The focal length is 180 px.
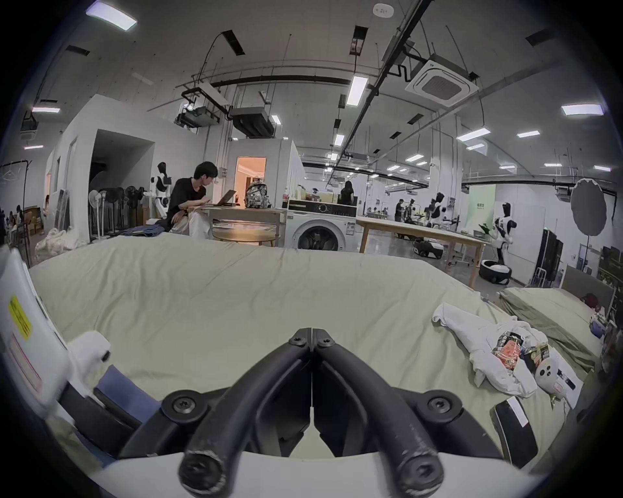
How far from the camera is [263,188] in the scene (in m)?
1.714

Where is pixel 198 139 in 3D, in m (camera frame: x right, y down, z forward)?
(-3.909, -3.782, 4.876)

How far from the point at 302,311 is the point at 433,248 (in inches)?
166.39

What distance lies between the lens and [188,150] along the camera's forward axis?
4531mm

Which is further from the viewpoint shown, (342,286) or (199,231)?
(199,231)

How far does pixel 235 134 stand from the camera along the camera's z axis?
5.765 metres

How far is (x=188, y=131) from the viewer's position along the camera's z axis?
14.135ft

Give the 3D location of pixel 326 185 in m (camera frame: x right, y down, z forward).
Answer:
(0.698, -2.851, 7.954)

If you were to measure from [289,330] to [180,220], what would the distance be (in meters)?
1.820

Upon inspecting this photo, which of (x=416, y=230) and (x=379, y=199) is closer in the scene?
(x=416, y=230)

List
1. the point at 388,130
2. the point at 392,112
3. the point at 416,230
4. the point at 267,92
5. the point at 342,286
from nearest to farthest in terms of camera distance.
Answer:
the point at 342,286 < the point at 416,230 < the point at 267,92 < the point at 392,112 < the point at 388,130

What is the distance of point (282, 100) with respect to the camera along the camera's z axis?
18.706ft

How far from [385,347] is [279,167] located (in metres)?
6.586

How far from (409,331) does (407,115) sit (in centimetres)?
859.5

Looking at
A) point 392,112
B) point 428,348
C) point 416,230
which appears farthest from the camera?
point 392,112

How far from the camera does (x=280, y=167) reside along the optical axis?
6.020 meters

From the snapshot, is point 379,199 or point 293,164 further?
point 379,199

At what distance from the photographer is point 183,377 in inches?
7.66

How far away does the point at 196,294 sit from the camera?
0.424m

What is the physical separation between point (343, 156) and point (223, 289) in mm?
8564

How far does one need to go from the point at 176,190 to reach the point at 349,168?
742.3cm

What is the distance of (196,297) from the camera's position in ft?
1.356

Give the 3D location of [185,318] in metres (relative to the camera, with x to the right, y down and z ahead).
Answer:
(-0.277, 0.153, 0.326)
